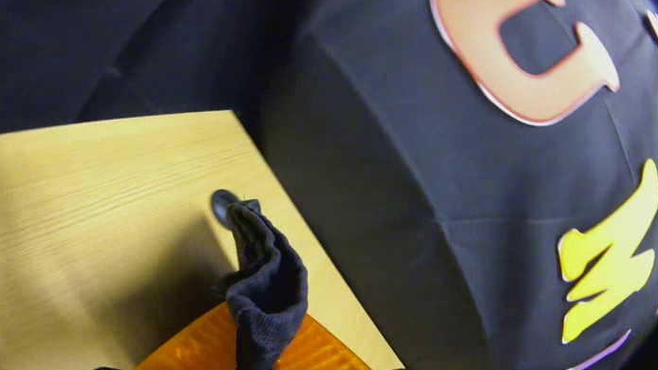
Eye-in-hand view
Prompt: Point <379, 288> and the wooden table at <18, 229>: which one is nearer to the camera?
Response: the wooden table at <18, 229>

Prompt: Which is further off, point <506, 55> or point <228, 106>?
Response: point <228, 106>

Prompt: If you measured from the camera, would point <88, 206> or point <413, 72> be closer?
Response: point <88, 206>

